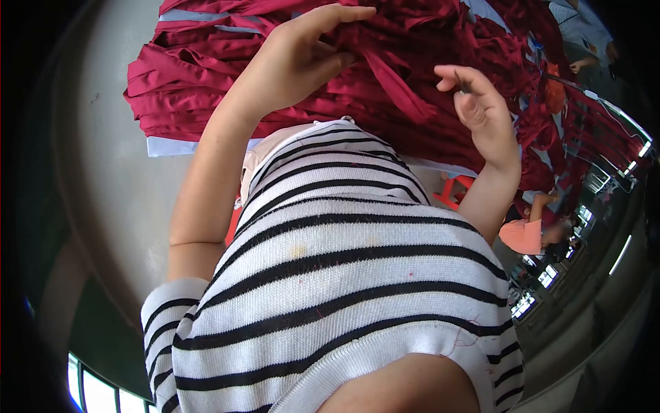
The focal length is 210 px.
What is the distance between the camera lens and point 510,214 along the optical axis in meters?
1.339

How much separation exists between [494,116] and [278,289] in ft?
0.749

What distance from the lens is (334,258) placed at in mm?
109

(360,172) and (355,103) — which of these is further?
(355,103)

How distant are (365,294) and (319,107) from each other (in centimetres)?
31.8

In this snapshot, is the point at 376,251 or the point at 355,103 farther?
the point at 355,103

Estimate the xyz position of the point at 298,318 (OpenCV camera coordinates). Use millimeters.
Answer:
(-21, 54, 97)

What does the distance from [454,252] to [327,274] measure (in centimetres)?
8.7

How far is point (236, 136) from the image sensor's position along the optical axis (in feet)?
0.503

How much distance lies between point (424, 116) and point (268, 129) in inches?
11.30

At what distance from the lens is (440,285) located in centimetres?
12.1

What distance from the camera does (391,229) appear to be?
4.97 inches

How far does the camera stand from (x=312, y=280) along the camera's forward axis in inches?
4.08

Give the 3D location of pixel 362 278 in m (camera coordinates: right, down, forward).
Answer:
(0.013, 0.036, 0.110)

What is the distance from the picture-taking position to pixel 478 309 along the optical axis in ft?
0.395

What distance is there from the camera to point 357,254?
4.45 inches

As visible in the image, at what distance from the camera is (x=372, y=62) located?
15.8 centimetres

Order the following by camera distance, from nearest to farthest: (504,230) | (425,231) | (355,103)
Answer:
(425,231)
(355,103)
(504,230)

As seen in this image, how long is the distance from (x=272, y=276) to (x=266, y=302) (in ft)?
0.048

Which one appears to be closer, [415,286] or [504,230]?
[415,286]

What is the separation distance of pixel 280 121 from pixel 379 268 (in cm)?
34.1

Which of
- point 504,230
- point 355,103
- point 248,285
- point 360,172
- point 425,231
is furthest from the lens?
point 504,230

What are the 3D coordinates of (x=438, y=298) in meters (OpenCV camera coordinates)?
(0.065, 0.057, 0.120)
